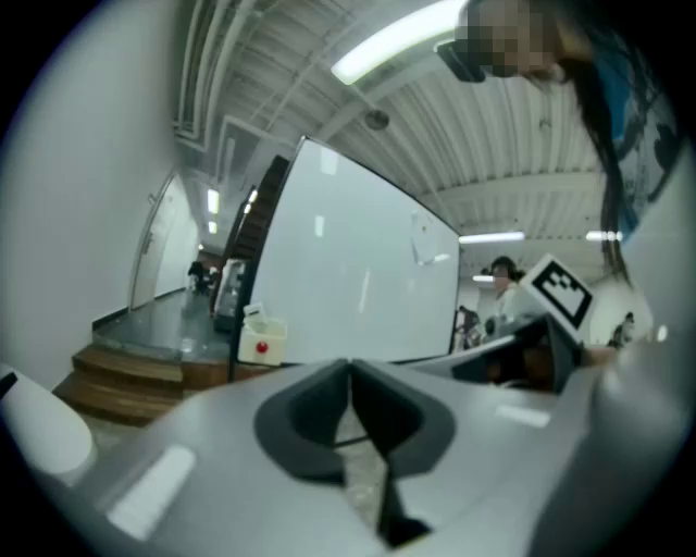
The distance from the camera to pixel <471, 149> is 127.0 cm.
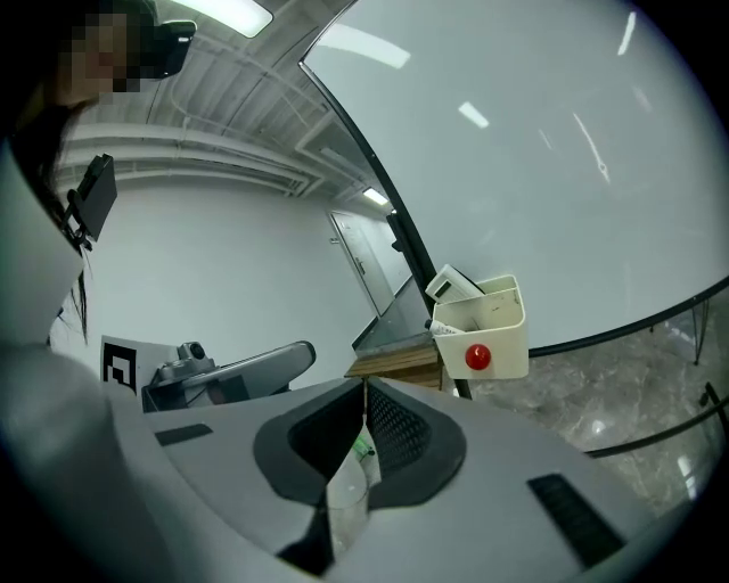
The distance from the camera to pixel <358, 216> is 348.0 cm.
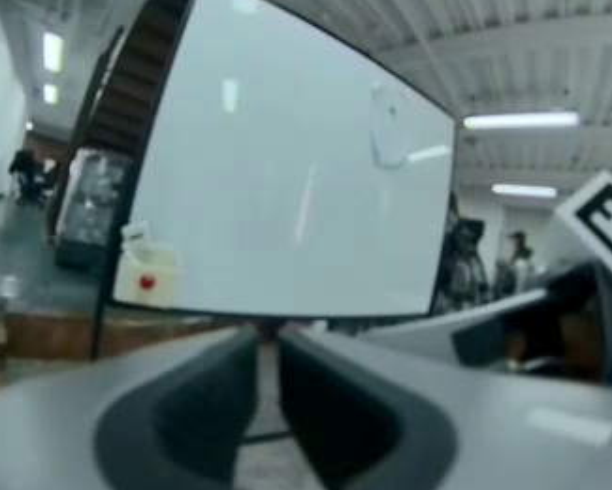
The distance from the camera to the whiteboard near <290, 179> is 71.4 cm.
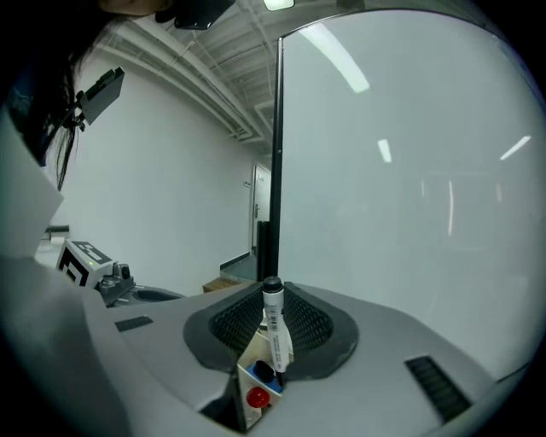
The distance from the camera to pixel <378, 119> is 11.5 cm.
